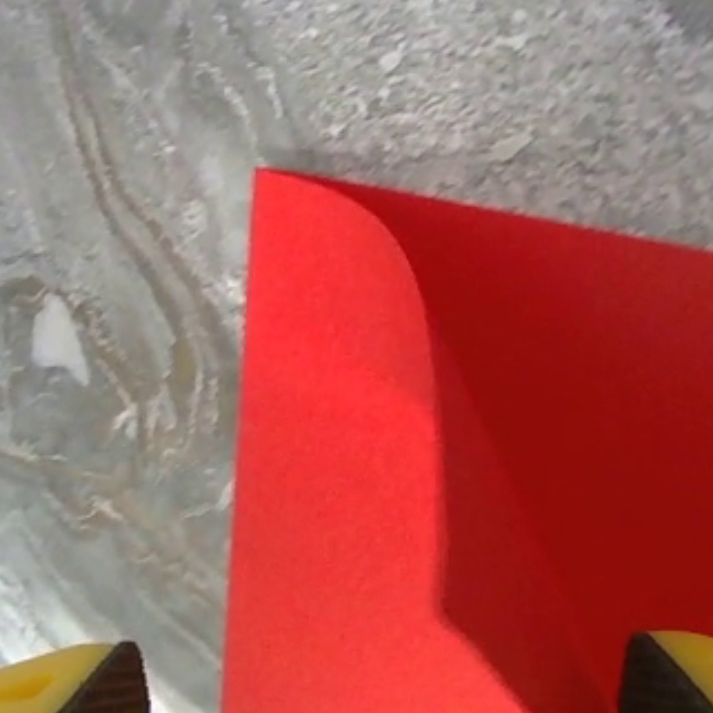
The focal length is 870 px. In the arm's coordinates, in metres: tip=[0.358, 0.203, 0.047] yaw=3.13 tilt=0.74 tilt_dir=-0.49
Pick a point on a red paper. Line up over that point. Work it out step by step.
Red paper: pixel (536, 438)
Spot straight below the gripper: (527, 585)
Gap right in the image ≈ 0.002 m
Gap up in the image ≈ 0.020 m
Image right, in the arm's axes = (cos(yaw), sin(yaw)) = (cos(3.13), sin(3.13)) = (-1.000, 0.012)
Image up, in the arm's axes = (-sin(yaw), cos(yaw)) = (-0.012, -1.000)
Move = gap right × image right + gap up × image up = 0.002 × (-1.000, 0.012) + 0.020 × (-0.012, -1.000) = (-0.002, -0.020) m
New position = tip + move = (0.358, 0.203) + (-0.002, -0.020) = (0.356, 0.183) m
Distance to move = √((-0.002)² + (-0.020)²) = 0.02010 m
Lined up already (within 0.02 m)? 0.02010 ≥ 0.02, so no
